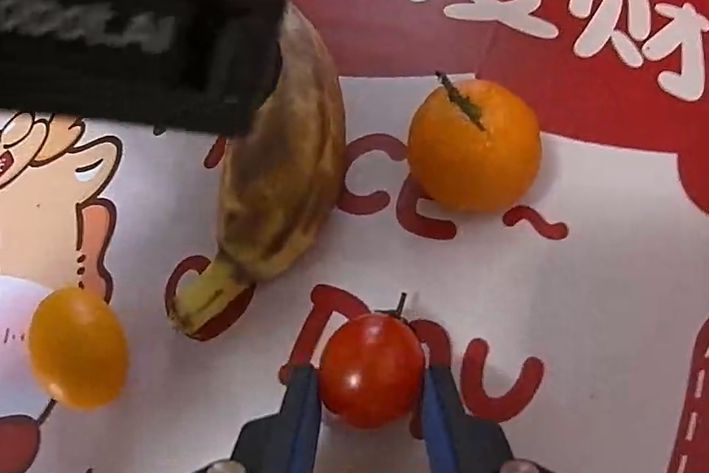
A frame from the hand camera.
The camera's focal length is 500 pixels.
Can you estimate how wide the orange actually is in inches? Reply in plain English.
Looks like 1.5 inches.

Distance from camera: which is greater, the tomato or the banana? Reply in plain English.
The banana, I'd say.

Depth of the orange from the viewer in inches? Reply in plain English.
About 5.0 inches from the camera.

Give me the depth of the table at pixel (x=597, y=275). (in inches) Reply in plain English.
It's about 5.5 inches away.

